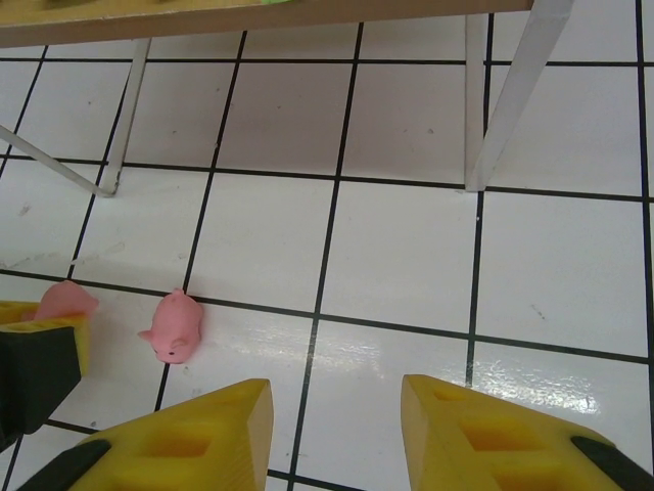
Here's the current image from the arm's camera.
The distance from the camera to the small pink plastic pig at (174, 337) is twenty-six centimetres.
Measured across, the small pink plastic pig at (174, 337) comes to three centimetres.
